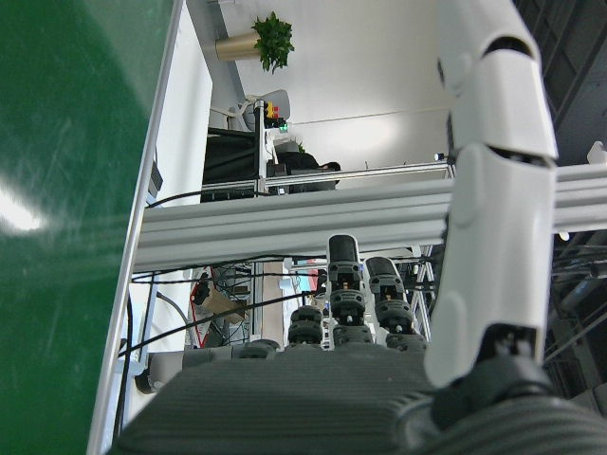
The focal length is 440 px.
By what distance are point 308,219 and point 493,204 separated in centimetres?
36.4

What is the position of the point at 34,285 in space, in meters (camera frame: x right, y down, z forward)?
(-0.116, 0.024, 0.188)

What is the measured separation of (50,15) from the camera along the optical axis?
22.1 cm

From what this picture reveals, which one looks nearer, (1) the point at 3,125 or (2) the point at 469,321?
(2) the point at 469,321

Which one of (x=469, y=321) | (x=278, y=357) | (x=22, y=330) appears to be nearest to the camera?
(x=469, y=321)

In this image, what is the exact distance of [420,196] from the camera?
0.435 meters

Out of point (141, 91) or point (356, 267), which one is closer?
point (356, 267)

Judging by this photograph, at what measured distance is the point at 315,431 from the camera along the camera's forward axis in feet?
0.242

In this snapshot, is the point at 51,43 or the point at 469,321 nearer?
the point at 469,321

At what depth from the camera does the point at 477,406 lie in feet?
0.222

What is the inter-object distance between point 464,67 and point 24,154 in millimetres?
185

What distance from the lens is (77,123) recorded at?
0.770 feet

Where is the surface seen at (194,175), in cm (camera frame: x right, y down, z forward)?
(-33.5, -16.8, 134.3)

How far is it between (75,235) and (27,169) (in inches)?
1.68

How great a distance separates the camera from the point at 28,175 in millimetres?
192

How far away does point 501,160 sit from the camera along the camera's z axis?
2.98 inches

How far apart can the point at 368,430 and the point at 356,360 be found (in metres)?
0.027

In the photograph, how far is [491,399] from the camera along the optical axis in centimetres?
6.7

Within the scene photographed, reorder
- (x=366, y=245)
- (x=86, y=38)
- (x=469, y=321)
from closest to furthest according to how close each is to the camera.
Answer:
(x=469, y=321) → (x=86, y=38) → (x=366, y=245)

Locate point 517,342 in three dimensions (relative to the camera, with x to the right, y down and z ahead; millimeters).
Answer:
(34, 18, 70)

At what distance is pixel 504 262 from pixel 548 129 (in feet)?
0.085

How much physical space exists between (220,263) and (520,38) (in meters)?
0.389

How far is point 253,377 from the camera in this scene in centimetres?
9.0
